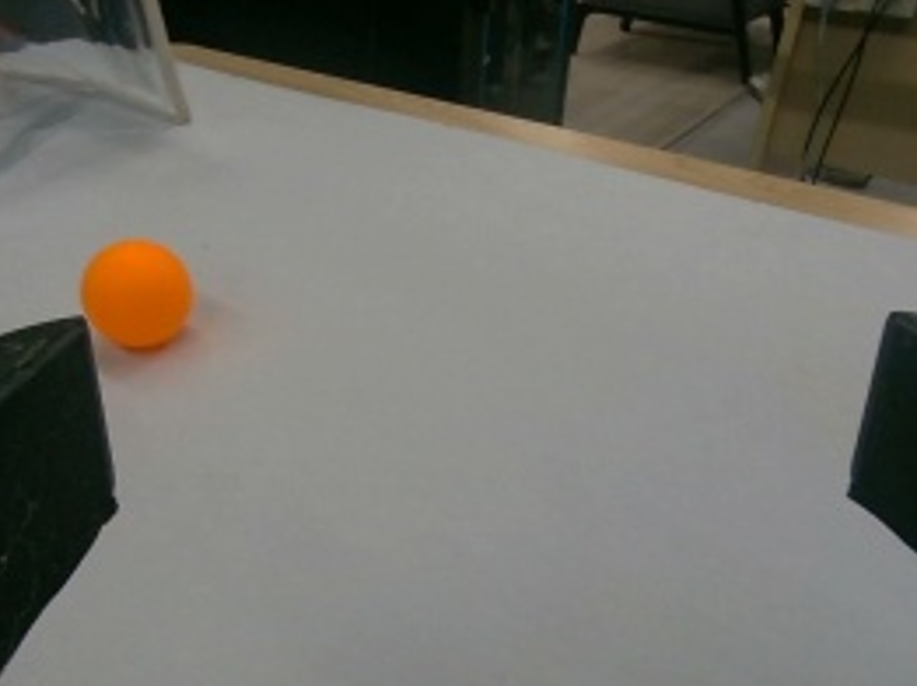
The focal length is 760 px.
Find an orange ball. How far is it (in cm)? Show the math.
Position in the image: (134, 278)
Edges: (113, 340), (160, 246)
Apparent size = √((160 − 113)² + (340 − 246)²) = 105 px
True size ≈ 3.8 cm
Distance = focal length × true size ÷ apparent size = 760 × 3.8 ÷ 105 = 27.5 cm
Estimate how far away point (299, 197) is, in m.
0.411
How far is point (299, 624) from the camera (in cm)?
19.3
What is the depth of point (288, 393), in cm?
27.1
